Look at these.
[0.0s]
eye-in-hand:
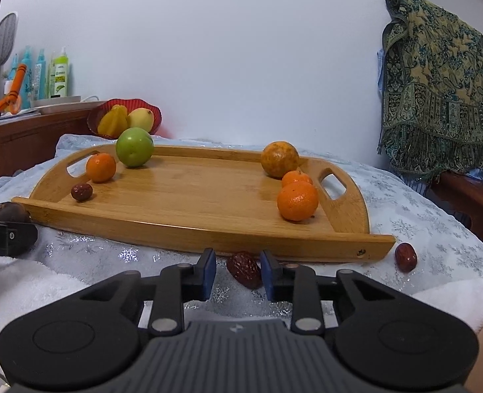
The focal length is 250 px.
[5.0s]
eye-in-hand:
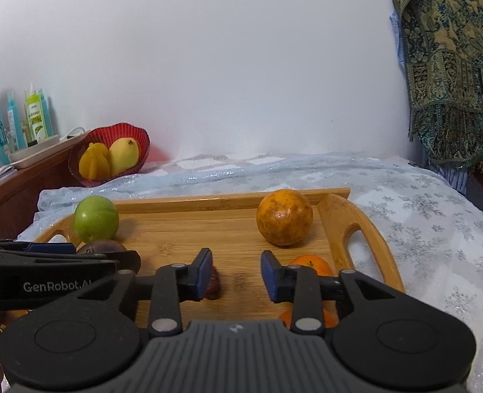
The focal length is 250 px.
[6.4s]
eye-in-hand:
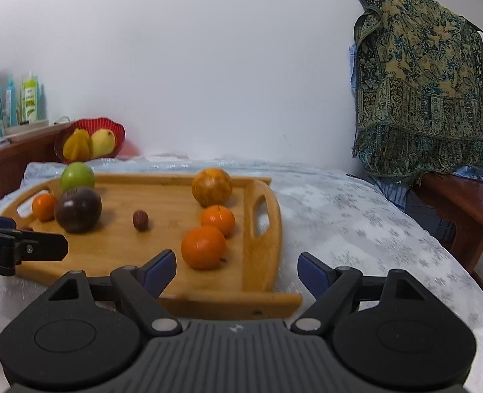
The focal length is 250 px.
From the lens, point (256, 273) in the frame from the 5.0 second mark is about 206mm away.
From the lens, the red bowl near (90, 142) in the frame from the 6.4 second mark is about 539mm away.
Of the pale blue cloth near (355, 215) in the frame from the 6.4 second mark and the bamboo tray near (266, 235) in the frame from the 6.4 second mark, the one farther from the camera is the pale blue cloth.
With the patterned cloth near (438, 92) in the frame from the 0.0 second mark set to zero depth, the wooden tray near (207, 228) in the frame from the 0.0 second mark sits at -379mm.
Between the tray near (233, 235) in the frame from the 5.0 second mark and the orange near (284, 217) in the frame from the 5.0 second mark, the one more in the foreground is the orange.
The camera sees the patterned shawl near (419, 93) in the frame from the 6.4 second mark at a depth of 547mm.
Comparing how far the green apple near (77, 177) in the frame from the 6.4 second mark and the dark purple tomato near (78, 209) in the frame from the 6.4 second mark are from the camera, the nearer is the dark purple tomato.
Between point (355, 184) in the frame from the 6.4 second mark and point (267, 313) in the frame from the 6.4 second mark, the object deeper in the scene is point (355, 184) in the frame from the 6.4 second mark.
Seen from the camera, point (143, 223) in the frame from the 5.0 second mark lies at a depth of 299mm.
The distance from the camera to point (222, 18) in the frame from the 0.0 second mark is 631mm.
